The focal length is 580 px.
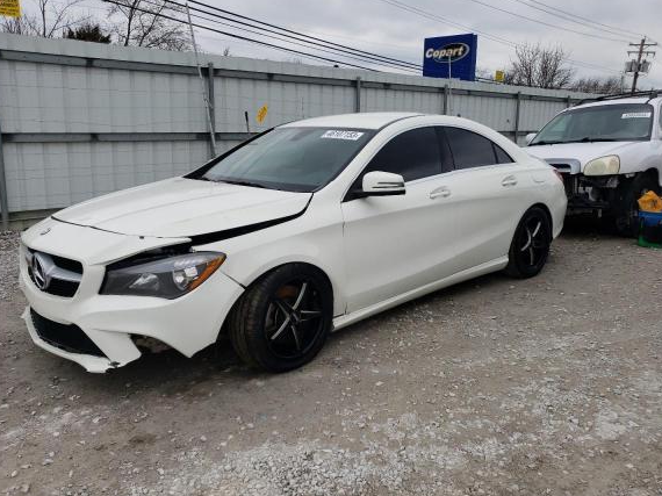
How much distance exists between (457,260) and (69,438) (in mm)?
3035

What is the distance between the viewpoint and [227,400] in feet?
10.8

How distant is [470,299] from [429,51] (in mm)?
25698

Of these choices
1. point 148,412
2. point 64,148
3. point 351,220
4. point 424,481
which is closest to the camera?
point 424,481

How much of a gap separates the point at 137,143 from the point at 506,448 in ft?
24.6

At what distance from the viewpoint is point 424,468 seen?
2652 mm

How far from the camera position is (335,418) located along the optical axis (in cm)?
308

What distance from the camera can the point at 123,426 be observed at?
3.03m

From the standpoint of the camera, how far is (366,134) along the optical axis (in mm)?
4197

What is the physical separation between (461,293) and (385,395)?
2.14 meters

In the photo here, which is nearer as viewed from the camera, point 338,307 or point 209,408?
point 209,408

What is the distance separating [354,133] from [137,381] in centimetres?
225

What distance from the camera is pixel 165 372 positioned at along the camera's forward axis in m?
3.63

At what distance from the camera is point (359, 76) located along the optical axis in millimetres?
11302

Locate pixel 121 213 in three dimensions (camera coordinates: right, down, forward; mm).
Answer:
(-1237, -206, 3452)

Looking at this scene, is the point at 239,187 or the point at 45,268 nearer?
the point at 45,268

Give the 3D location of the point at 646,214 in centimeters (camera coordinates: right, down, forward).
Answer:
(373, -40, 681)

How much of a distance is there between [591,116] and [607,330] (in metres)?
4.75

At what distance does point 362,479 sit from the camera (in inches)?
102

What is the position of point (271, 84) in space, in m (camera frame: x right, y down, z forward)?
(-1.04, -2.84, 10.08)

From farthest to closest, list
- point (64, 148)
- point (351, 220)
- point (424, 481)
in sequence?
point (64, 148)
point (351, 220)
point (424, 481)

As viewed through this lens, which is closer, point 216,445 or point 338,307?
point 216,445

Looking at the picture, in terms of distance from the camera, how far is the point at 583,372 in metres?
3.59
